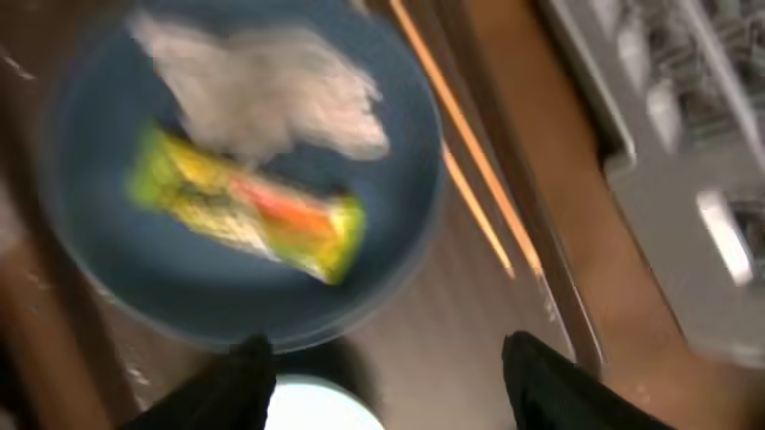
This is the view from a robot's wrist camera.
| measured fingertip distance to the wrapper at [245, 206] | 16.3 centimetres |
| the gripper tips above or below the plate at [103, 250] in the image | below |
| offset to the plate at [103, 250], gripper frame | 14.2 centimetres to the left, then 3.0 centimetres down, then 9.6 centimetres forward |
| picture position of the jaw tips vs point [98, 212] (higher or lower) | lower |
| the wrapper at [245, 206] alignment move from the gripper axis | 8.2 centimetres to the left, then 2.4 centimetres down |
